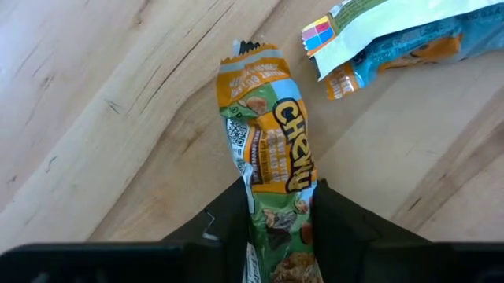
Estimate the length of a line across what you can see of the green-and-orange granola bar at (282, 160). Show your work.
Physical span ≈ 2.4 cm
Opposite edges: (238, 168), (311, 156)
Apparent span = √((311 - 238)² + (168 - 156)²) = 74 px
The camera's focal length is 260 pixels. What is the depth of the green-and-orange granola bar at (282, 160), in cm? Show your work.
Distance from the camera = focal length · physical span / apparent span = 260 · 2.4 / 74 = 8.4 cm
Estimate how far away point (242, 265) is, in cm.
8.3
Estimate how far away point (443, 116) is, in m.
0.101
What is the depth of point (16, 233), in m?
0.111
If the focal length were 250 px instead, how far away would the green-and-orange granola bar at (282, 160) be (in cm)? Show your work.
Distance from the camera = focal length · physical span / apparent span = 250 · 2.4 / 74 = 8.1 cm
